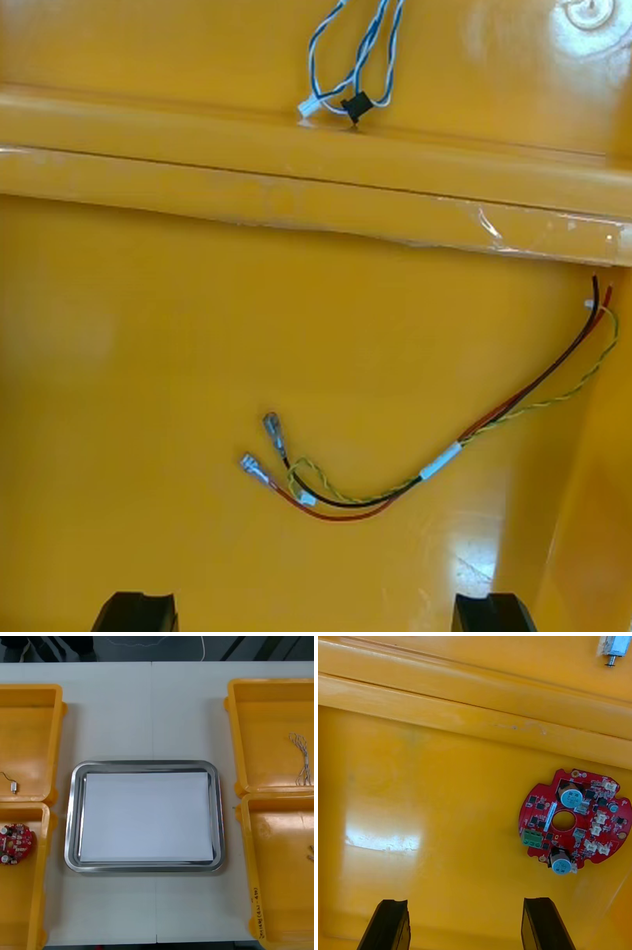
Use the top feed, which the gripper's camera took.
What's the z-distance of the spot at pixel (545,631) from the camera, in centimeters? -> 31.3
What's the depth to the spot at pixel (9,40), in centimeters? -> 24.1
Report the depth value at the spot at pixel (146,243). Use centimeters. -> 26.4
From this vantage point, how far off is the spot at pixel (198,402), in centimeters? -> 28.5
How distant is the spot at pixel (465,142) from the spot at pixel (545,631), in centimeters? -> 24.7
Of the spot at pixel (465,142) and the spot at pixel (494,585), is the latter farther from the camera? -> Yes
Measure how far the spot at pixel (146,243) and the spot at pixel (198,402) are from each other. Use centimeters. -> 7.7
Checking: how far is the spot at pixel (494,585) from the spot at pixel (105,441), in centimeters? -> 21.0
